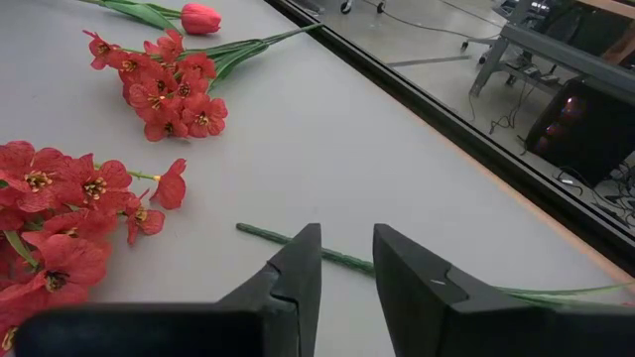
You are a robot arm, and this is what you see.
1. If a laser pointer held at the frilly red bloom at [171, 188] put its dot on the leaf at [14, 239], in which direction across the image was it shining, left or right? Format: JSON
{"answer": "left"}
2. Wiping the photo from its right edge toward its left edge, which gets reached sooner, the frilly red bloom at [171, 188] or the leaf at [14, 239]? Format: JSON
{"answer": "the frilly red bloom"}
